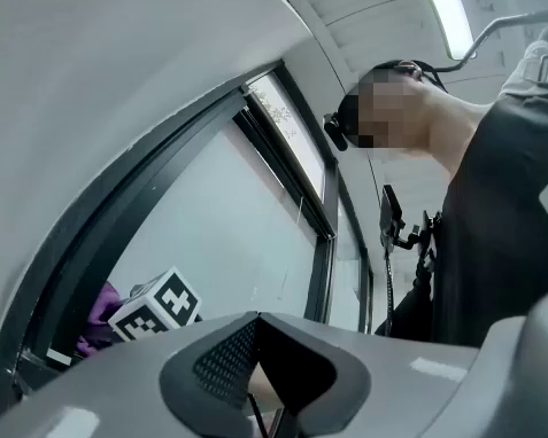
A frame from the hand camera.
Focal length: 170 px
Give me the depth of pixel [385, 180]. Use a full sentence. From the viewpoint of this photo, pixel [385, 180] is 70.6 in away.
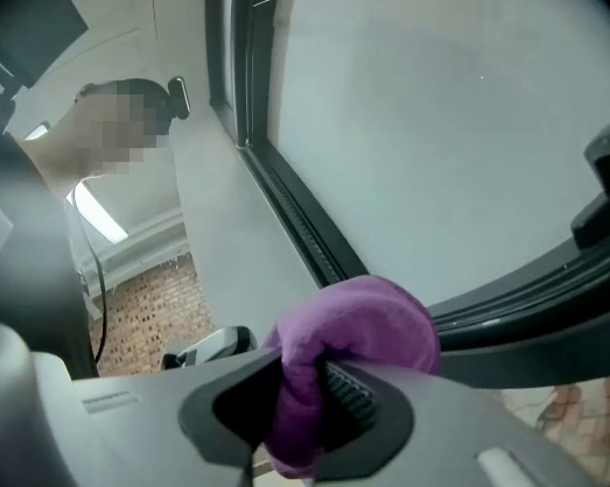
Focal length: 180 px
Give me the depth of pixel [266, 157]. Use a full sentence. From the viewpoint of this photo, pixel [266, 157] is 23.1 in away.
